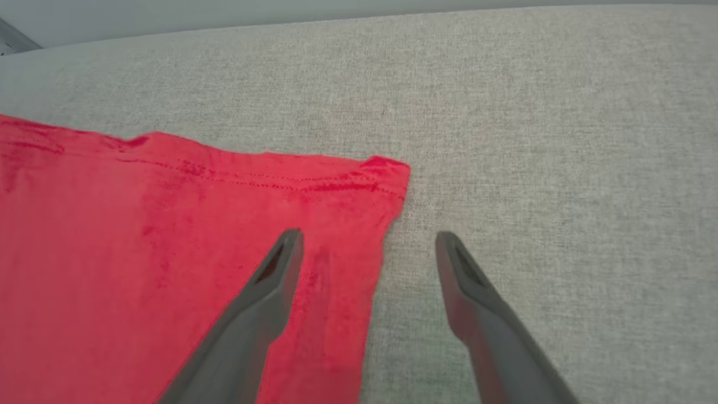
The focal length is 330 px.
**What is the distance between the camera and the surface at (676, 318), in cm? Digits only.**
12.4

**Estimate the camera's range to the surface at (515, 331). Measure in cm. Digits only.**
7.1

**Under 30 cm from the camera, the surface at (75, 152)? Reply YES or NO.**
YES.

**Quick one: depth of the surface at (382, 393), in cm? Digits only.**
12.7

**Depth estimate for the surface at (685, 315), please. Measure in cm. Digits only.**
12.4

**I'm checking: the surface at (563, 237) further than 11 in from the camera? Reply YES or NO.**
NO.

